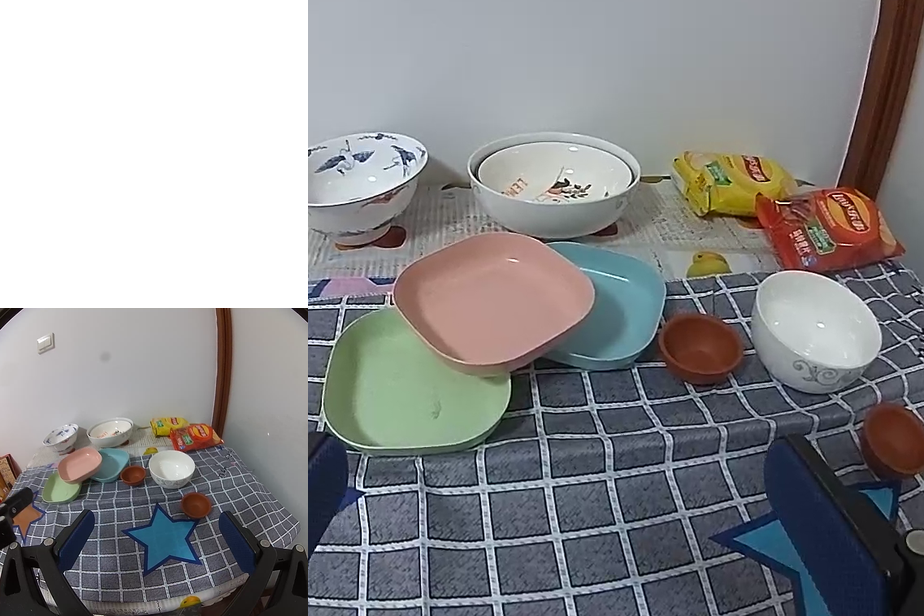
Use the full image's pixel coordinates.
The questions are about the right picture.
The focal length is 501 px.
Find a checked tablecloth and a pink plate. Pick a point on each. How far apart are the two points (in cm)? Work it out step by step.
Checked tablecloth: at (566, 583), depth ~ 26.9 cm
Pink plate: at (494, 294), depth ~ 42.5 cm
Gap across the image ~ 18.7 cm
Depth gap = 42.5 - 26.9 = 15.6 cm
Distance = sqrt(gap across the image**2 + depth gap**2) = sqrt(18.7**2 + 15.6**2) = 24.4 cm
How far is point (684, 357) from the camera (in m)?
0.414
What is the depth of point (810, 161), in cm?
74.0
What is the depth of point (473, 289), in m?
0.427
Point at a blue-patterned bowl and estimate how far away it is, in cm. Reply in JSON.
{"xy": [351, 185], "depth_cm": 58.5}
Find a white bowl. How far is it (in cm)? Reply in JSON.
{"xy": [816, 328], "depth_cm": 42.4}
